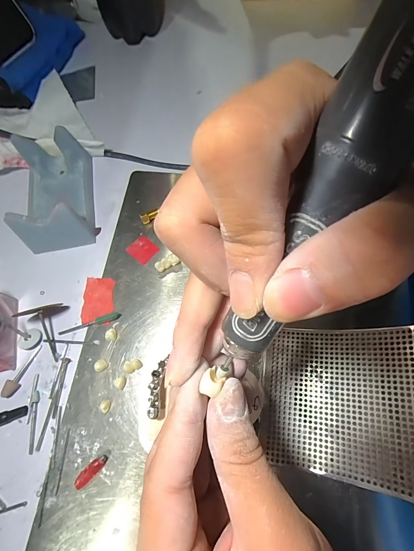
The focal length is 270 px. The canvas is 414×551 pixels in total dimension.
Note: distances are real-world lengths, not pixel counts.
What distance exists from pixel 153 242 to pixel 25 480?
214 millimetres

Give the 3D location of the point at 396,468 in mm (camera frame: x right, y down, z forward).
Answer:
(110, 112, 138)

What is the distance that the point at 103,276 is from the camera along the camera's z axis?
25.0cm

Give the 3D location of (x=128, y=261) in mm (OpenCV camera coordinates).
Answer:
(-71, -10, 253)

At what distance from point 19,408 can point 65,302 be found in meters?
0.091

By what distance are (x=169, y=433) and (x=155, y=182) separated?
0.252m

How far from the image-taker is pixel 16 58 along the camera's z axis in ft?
1.181

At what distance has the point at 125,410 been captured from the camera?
20.2 cm

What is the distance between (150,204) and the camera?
28.0cm

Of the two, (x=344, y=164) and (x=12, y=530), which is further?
(x=12, y=530)

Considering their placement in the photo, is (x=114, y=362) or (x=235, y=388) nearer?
(x=235, y=388)

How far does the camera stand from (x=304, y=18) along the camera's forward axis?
1.358 ft

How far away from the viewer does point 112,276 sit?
24.9 cm

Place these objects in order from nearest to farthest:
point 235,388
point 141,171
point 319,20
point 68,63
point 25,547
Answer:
point 235,388, point 25,547, point 141,171, point 68,63, point 319,20

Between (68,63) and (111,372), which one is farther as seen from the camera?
(68,63)

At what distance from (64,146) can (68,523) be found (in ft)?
1.027

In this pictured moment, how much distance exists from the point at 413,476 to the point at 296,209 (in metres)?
0.165

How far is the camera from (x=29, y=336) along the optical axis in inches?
8.99

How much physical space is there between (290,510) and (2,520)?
0.217 m

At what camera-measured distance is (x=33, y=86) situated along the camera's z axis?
0.345 m

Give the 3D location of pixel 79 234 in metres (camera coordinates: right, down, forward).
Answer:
(-0.115, -0.034, 0.256)

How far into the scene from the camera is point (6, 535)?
17.4 cm

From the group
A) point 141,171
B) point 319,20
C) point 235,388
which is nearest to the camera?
point 235,388
